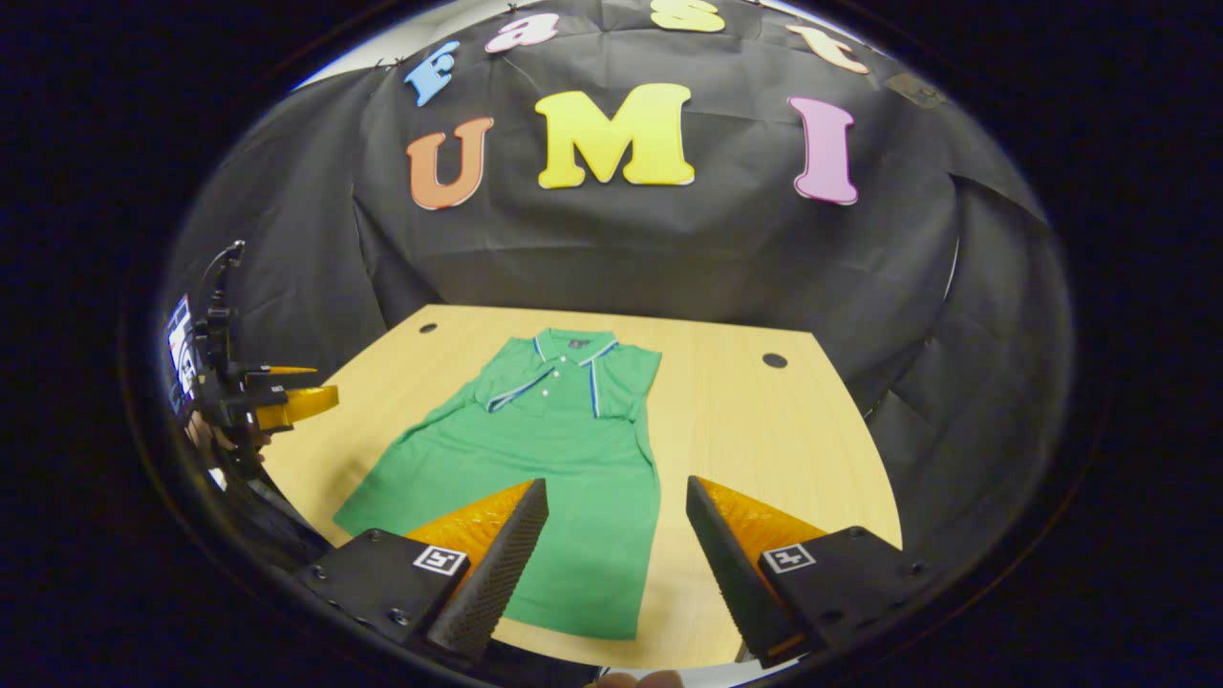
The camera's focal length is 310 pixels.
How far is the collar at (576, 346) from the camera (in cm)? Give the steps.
Actual size ≈ 15.5 cm
Opposite edges: (534, 344), (610, 349)
Size in the image = √((610 - 534)² + (349 - 344)²) = 76 px
Distance = focal length · actual size / size in the image = 310 · 15.5 / 76 = 63.2 cm
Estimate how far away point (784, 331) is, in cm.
64.5
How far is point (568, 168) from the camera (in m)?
0.557
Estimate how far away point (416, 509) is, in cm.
27.3
